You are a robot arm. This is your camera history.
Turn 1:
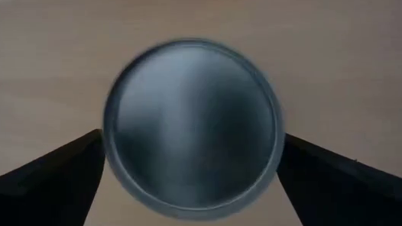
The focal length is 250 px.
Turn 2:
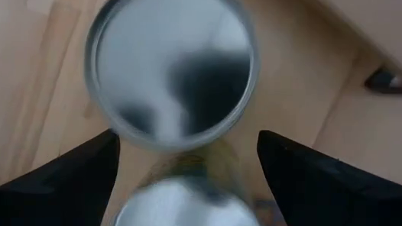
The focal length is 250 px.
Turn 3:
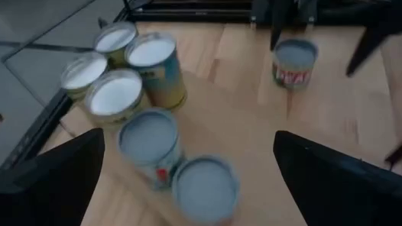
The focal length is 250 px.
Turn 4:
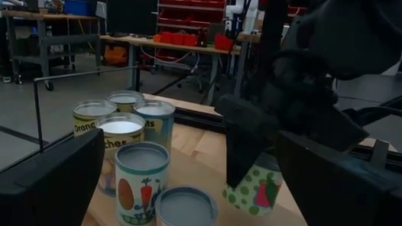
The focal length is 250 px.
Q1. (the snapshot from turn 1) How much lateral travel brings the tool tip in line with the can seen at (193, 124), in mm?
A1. 2 millimetres left

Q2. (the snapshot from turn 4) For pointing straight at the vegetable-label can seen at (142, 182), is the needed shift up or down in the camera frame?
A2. down

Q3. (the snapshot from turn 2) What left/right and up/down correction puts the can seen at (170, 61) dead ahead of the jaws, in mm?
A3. 11 millimetres left; 37 millimetres up

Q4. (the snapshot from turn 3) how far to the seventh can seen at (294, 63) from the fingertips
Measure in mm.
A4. 321 millimetres

